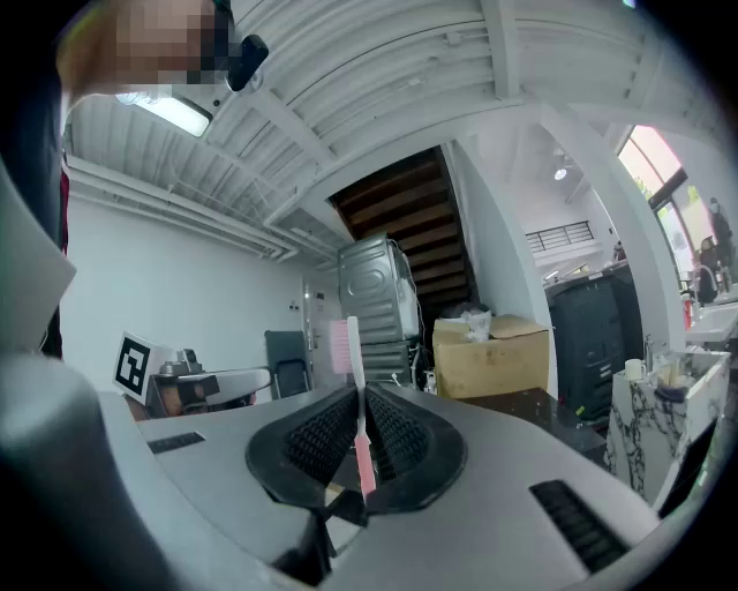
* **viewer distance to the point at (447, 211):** 1.72 meters
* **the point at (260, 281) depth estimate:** 2.22 meters
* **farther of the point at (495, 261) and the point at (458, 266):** the point at (458, 266)
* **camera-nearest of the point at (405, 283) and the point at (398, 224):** the point at (405, 283)
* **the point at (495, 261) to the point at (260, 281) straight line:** 2.78 meters
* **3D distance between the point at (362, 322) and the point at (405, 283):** 0.45 meters
